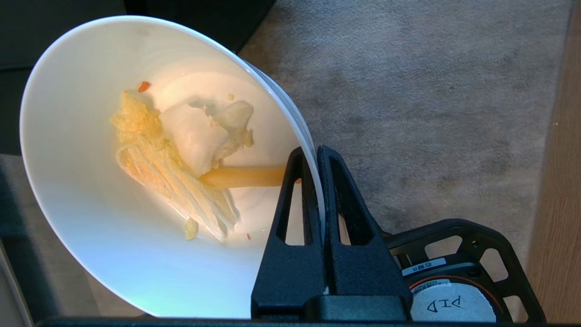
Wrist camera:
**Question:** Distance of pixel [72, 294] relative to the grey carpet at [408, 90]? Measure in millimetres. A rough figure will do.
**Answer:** 1437 mm

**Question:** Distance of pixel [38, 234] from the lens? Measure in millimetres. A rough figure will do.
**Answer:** 1079 mm

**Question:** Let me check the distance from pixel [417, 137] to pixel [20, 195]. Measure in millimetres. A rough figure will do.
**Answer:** 1336 mm

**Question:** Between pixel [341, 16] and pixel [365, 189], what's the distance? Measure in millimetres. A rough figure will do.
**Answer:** 445 mm

